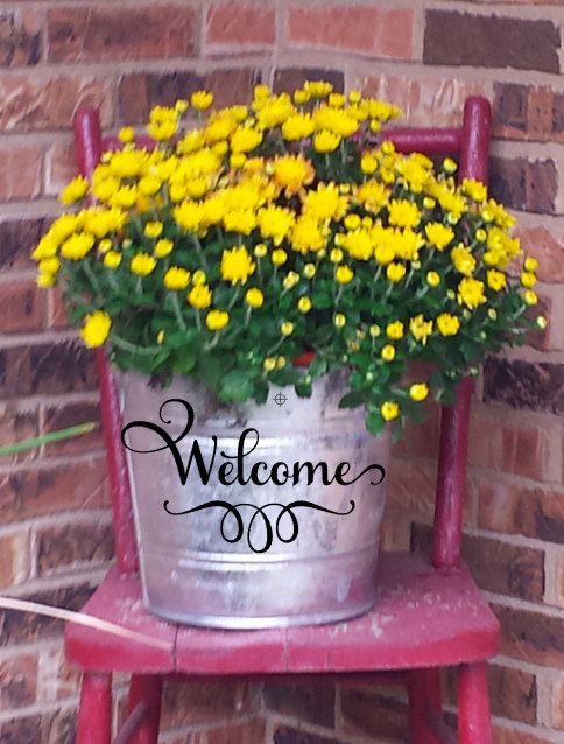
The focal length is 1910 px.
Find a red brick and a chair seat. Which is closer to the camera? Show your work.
Red brick: pixel (120, 33), depth ≈ 218.8 cm
Chair seat: pixel (355, 644), depth ≈ 186.3 cm
Depths: 186.3 < 218.8
Closer to the camera: chair seat
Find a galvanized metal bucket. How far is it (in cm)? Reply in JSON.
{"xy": [237, 538], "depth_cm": 185.9}
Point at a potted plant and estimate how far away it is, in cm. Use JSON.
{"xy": [276, 334], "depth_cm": 178.5}
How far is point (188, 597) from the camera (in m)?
1.892
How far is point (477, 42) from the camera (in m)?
2.182
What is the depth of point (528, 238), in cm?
217.0
